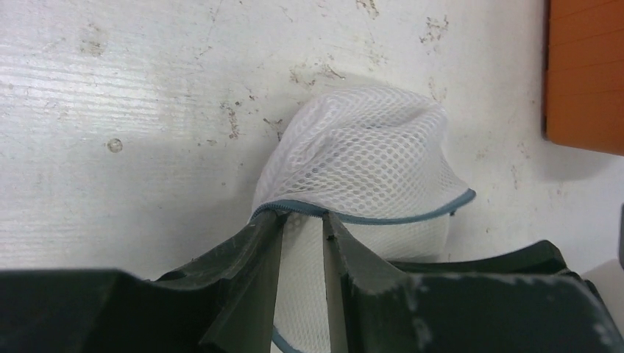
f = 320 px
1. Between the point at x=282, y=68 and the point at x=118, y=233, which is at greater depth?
the point at x=282, y=68
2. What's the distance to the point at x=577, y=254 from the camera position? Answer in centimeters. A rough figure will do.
45 centimetres
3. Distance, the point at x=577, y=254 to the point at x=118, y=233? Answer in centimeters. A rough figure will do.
56 centimetres
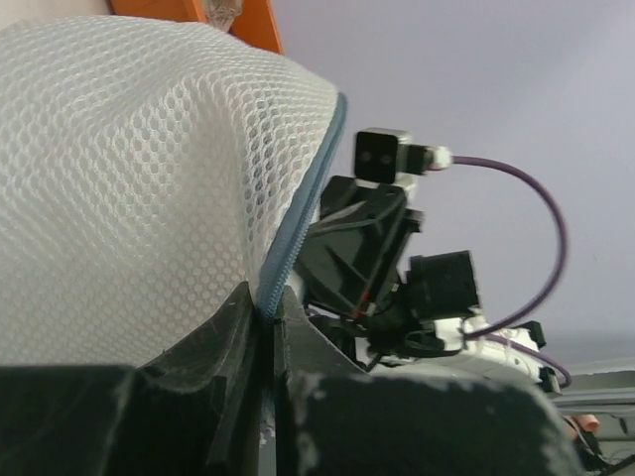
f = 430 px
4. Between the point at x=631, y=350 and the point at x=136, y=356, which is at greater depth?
the point at x=631, y=350
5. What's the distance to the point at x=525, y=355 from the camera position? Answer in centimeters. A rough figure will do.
52 centimetres
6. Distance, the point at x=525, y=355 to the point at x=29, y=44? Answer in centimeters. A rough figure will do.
55 centimetres
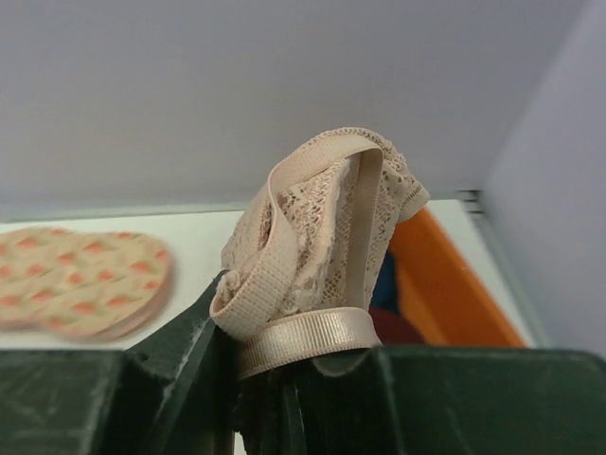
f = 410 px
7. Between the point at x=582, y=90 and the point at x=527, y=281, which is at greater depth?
the point at x=527, y=281
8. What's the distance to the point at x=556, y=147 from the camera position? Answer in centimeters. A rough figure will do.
64 centimetres
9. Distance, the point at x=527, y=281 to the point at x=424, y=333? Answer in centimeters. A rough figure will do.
22 centimetres
